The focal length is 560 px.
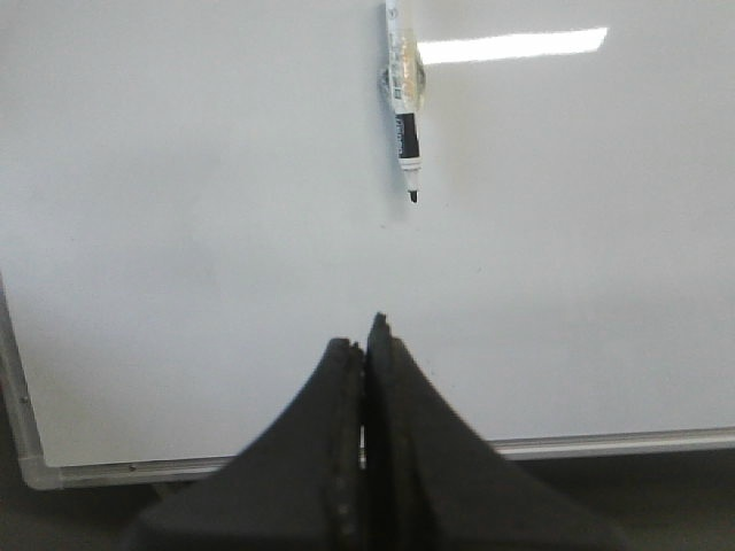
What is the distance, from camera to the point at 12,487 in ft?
1.501

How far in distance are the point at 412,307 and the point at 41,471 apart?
323 millimetres

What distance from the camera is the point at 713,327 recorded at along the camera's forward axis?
41.2cm

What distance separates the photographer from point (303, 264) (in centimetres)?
40.7

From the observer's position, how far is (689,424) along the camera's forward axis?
0.431 m

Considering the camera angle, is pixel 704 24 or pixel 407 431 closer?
pixel 407 431

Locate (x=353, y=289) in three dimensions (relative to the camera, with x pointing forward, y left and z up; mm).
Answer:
(411, 11, -29)

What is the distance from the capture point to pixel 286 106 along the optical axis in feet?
1.245

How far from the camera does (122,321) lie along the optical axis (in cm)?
42.0

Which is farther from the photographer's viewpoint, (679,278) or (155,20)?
(679,278)

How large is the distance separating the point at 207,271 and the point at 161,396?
0.356 feet

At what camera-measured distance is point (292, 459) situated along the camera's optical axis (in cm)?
7.3

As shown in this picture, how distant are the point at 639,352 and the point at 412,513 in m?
0.402

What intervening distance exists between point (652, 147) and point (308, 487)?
15.18 inches

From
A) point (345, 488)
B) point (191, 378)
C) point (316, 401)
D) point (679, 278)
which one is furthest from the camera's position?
point (191, 378)

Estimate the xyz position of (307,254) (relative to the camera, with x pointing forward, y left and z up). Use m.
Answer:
(0.405, 0.044, -0.003)

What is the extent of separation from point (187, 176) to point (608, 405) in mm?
352

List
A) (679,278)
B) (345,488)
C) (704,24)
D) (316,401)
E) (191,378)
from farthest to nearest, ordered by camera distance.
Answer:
(191,378), (679,278), (704,24), (316,401), (345,488)

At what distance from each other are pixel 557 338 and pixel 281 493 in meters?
0.385

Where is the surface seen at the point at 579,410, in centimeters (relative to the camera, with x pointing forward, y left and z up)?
(43.0, -16.0, -12.2)

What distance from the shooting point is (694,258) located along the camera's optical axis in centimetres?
40.0

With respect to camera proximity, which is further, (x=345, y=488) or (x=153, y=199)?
(x=153, y=199)

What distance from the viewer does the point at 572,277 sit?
40.5 centimetres
